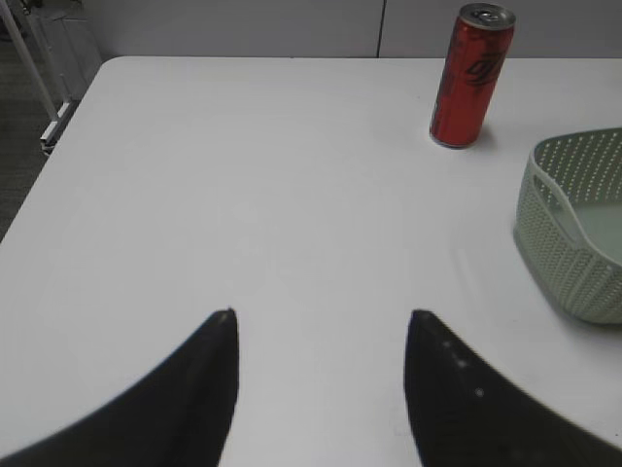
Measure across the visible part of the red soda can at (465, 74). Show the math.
Physical size ≈ 5.7 cm
Edge pixels: (443, 68), (496, 83)
Size in pixels = √((496 − 443)² + (83 − 68)²) = 55 px
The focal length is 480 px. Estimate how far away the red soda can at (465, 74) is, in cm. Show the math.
Distance from the camera = focal length × physical size / size in pixels = 480 × 5.7 / 55 = 49.7 cm
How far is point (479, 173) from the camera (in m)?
0.528
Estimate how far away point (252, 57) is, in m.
0.724
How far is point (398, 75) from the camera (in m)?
0.670
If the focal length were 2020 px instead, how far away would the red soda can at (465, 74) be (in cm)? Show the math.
Distance from the camera = focal length × physical size / size in pixels = 2020 × 5.7 / 55 = 209.3 cm
